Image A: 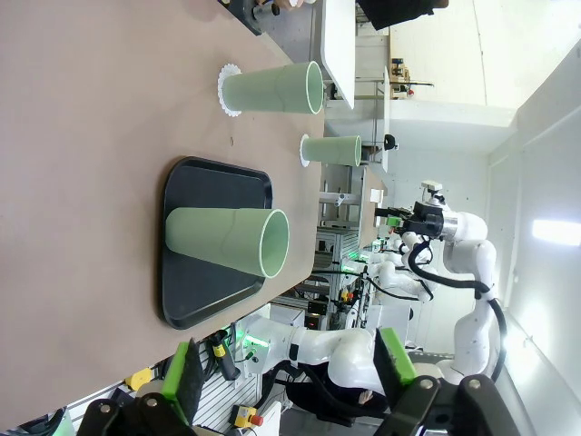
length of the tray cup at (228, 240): 17.0 centimetres.
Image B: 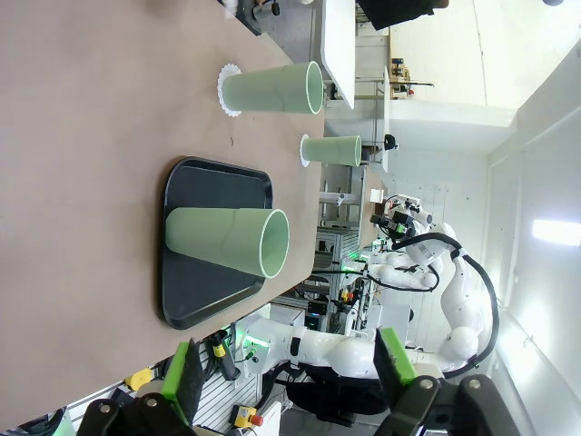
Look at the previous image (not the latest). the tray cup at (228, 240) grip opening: 7.2 centimetres.
